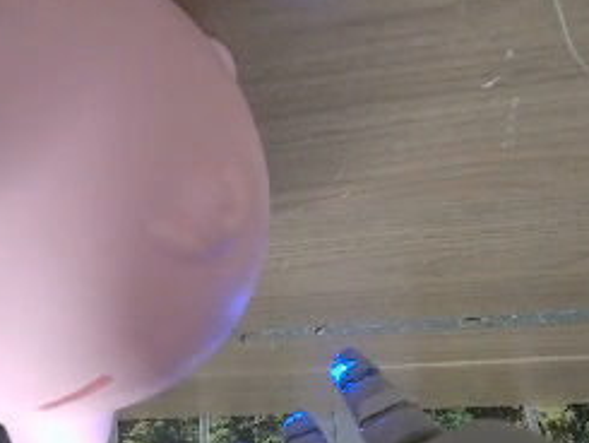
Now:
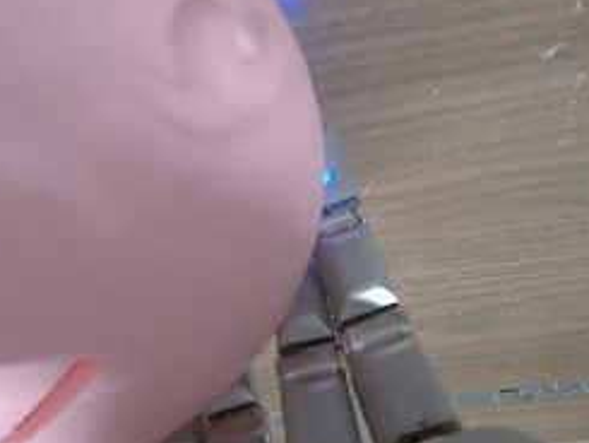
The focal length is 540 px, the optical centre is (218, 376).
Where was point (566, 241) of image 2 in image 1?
[513, 213]
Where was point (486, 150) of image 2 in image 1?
[440, 149]
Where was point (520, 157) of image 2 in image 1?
[469, 155]
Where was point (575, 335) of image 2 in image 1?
[526, 279]
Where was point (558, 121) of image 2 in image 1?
[500, 131]
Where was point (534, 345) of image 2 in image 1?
[491, 285]
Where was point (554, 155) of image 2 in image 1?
[498, 153]
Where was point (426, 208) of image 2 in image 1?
[391, 188]
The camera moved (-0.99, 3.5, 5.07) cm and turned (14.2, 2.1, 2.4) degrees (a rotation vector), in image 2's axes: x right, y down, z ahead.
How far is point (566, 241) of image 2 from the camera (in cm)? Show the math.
Same point in image 1: (513, 213)
Lens distortion: small, but non-square pixels can throw off triangulation
Depth: about 19.8 cm
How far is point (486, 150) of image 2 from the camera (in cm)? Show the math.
Same point in image 1: (440, 149)
Lens distortion: small, but non-square pixels can throw off triangulation
Depth: about 16.5 cm
